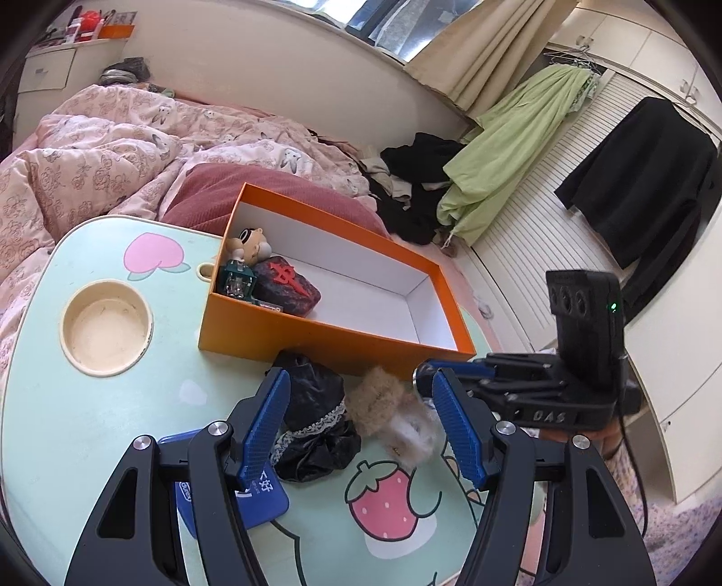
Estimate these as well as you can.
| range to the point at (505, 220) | 105 centimeters |
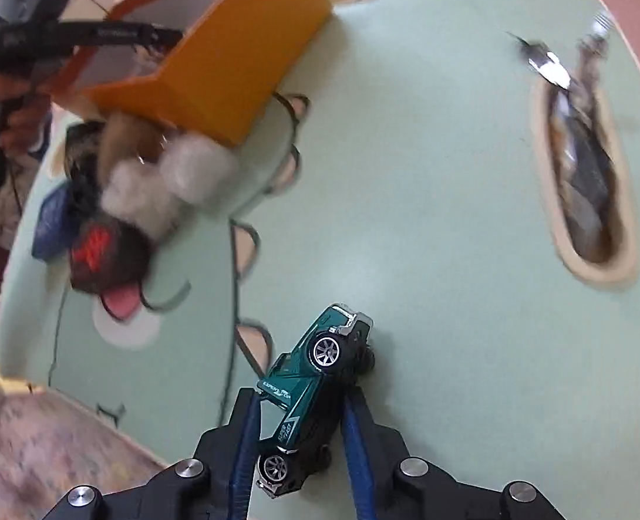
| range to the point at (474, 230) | 13 centimeters |
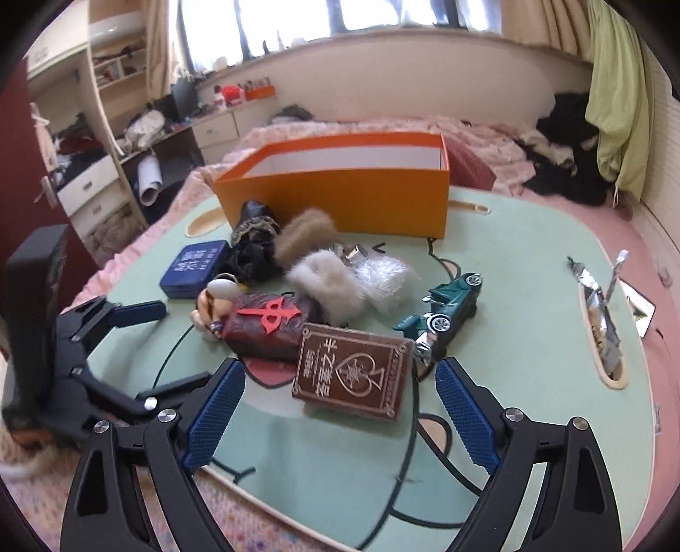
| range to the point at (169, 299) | 22 centimeters |
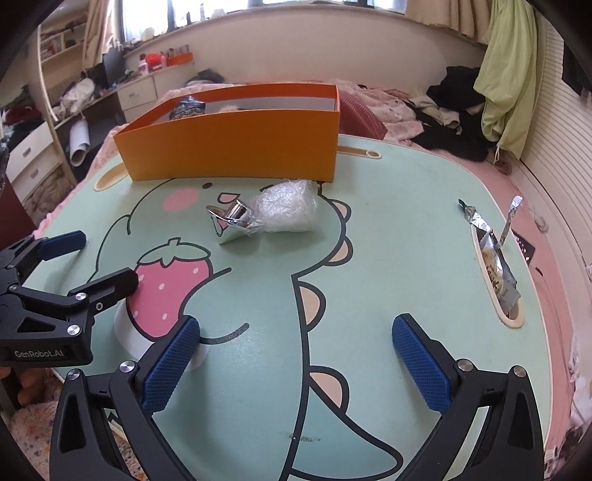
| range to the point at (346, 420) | 8 centimeters |
